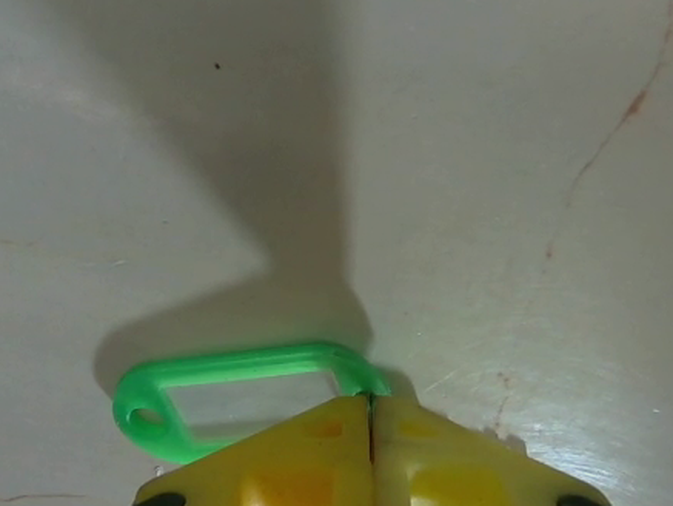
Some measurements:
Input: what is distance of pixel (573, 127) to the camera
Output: approximately 2.9 inches
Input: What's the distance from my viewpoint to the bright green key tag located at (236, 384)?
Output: approximately 4.1 inches
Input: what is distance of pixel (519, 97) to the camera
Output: approximately 2.8 inches
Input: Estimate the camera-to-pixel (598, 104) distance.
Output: approximately 2.8 inches
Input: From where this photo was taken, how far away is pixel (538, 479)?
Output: approximately 2.7 inches
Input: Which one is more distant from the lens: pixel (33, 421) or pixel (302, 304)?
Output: pixel (33, 421)
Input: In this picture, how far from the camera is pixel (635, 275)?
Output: approximately 3.4 inches
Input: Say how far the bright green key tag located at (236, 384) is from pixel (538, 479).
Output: approximately 2.1 inches
